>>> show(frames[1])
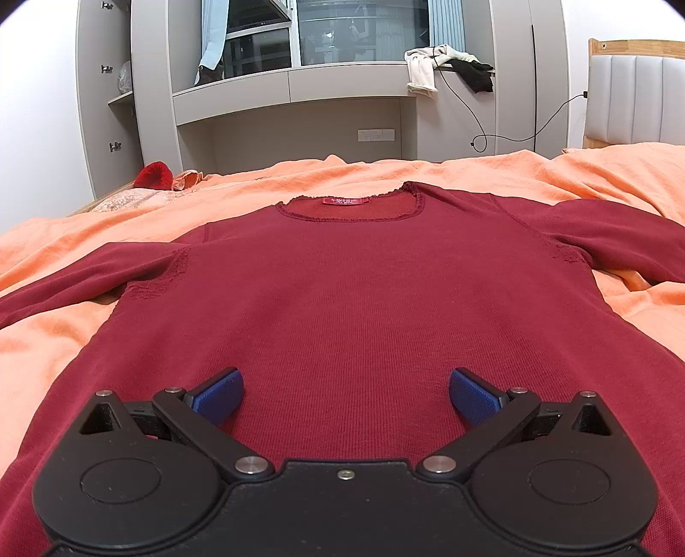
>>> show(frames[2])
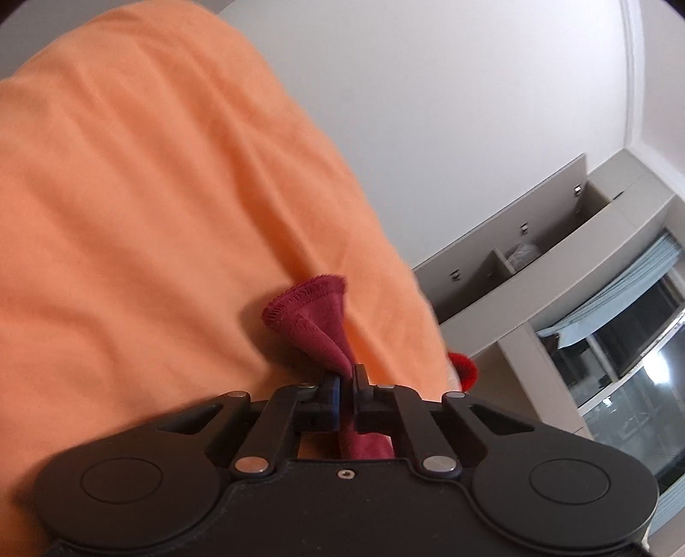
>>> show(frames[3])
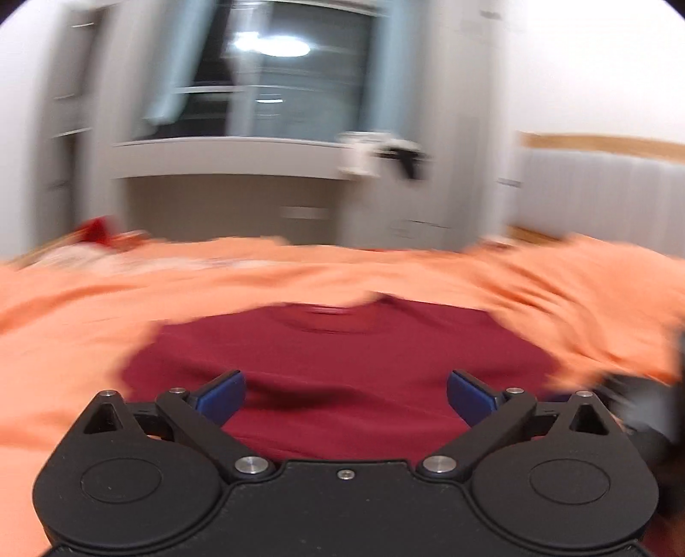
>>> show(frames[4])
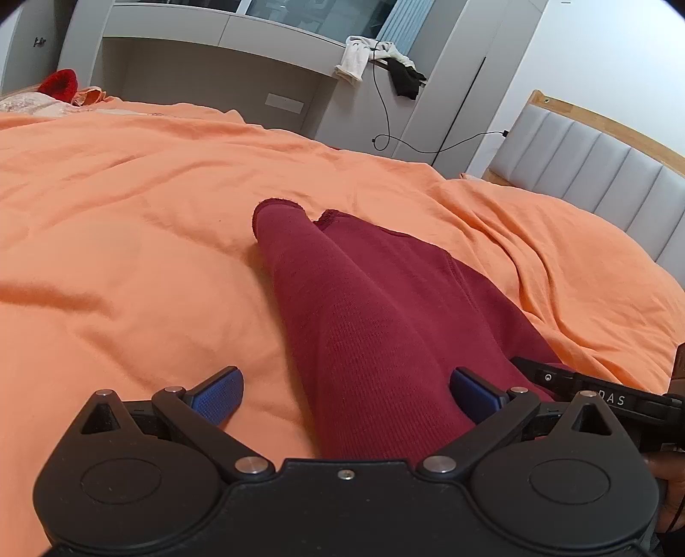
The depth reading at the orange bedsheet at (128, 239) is 179mm.
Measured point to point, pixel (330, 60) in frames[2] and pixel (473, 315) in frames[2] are 1541mm apart.
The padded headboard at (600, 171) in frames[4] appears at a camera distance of 923mm.
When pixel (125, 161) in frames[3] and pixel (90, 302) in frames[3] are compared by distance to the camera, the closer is pixel (90, 302) in frames[3].
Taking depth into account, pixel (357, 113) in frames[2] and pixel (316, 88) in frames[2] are 198mm apart.
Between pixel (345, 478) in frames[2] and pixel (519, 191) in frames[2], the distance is 2016mm.
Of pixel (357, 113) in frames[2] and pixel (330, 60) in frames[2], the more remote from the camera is pixel (357, 113) in frames[2].
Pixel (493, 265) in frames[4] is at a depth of 394mm.
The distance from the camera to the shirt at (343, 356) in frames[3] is 321mm.
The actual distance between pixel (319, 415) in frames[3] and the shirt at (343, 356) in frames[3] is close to 95mm.
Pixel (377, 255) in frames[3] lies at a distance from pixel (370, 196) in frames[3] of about 733mm.
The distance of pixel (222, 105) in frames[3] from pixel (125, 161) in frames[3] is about 1008mm.
